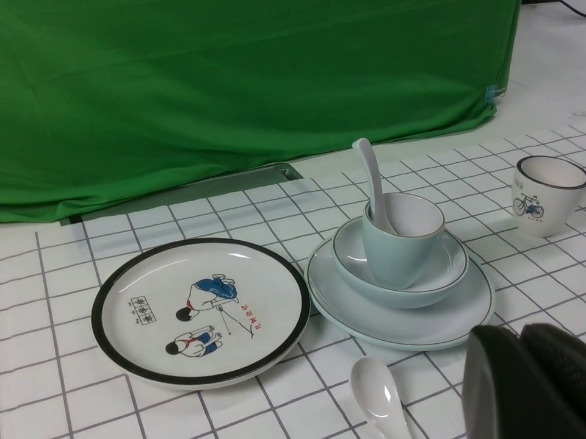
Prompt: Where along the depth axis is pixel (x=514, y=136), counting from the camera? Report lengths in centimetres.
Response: Estimated at 86.4 centimetres.

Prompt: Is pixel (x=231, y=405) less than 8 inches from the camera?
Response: No

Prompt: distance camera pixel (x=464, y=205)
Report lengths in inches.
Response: Depth: 26.9 inches.

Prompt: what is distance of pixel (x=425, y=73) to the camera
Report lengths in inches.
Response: Looks like 32.0 inches.

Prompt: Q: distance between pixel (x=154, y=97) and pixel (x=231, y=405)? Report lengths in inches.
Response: 14.8 inches or so.

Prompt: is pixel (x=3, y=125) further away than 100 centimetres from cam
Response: No

